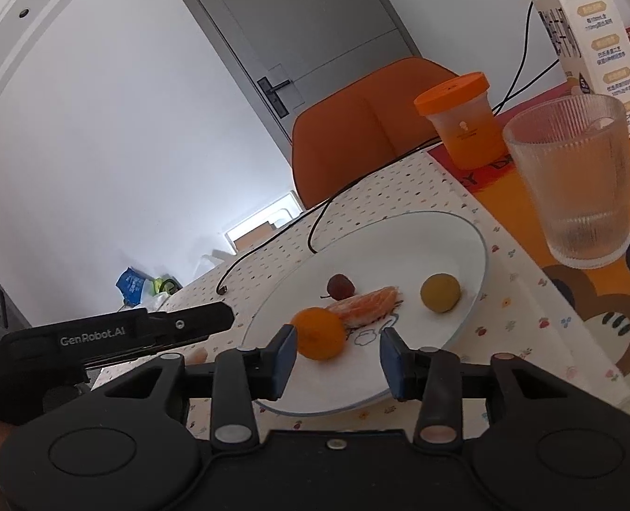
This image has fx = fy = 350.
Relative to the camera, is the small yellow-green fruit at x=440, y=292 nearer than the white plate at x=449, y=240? yes
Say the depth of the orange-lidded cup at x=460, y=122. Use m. Depth: 0.368 m.
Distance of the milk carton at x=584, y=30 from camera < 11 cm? no
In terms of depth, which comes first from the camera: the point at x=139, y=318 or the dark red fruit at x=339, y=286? It looks like the point at x=139, y=318 is nearer.
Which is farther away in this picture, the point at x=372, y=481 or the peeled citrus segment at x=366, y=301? It's the peeled citrus segment at x=366, y=301.
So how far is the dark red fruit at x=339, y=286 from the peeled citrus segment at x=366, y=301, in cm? About 4.6 cm.
